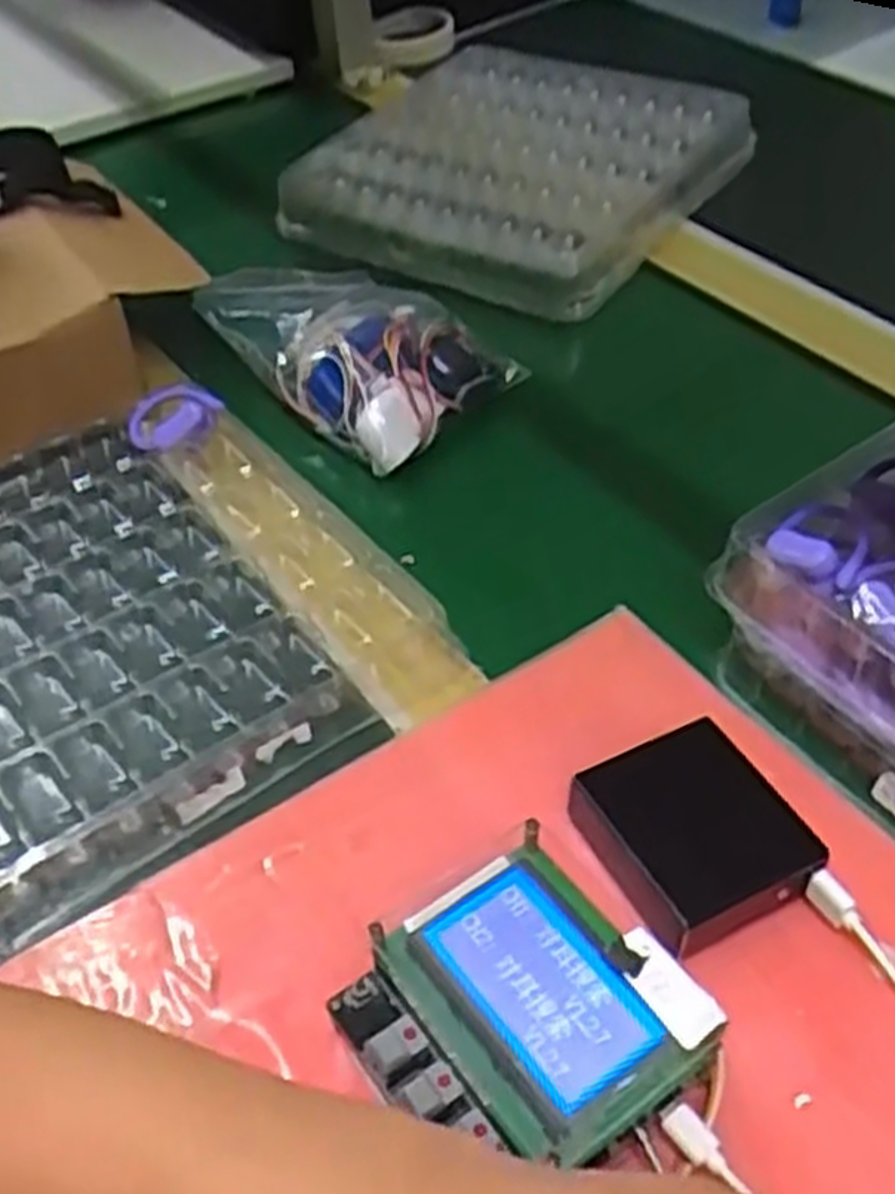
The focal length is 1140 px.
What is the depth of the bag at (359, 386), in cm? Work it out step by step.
Endpoints: (215, 277), (431, 445)
Actual span ≈ 16.3 cm
Apparent span = √((431 − 215)² + (445 − 277)²) = 274 px
Depth = focal length × actual span / apparent span = 1140 × 16.3 / 274 = 67.8 cm
